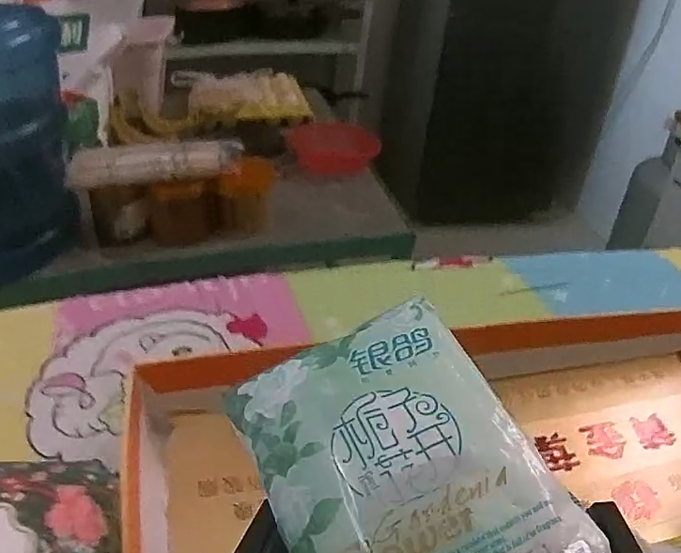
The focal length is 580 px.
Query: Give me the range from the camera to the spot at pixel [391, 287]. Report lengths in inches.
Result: 12.2
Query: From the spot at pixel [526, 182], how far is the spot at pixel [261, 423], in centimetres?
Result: 211.4
